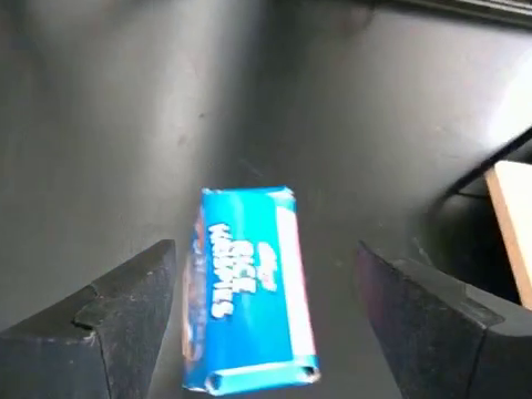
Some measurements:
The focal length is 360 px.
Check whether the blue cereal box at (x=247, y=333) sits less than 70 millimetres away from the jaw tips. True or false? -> true
